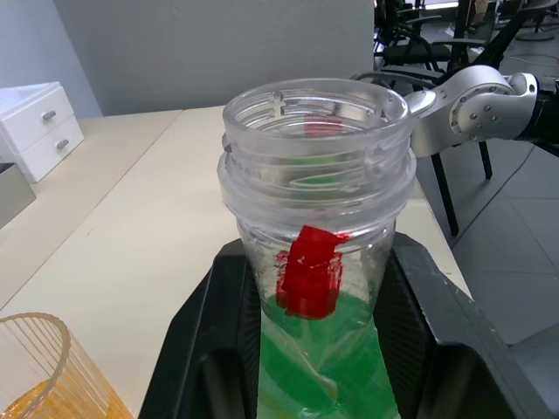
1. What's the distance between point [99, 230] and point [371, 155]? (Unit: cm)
Close to 40.2 centimetres.
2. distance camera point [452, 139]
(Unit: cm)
31.6 centimetres or so.
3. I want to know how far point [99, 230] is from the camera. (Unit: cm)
Depth: 39.2 centimetres.
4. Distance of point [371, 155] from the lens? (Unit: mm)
It's about 59 millimetres away.
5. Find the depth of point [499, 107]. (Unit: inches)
11.5 inches, roughly.
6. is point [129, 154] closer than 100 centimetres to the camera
yep
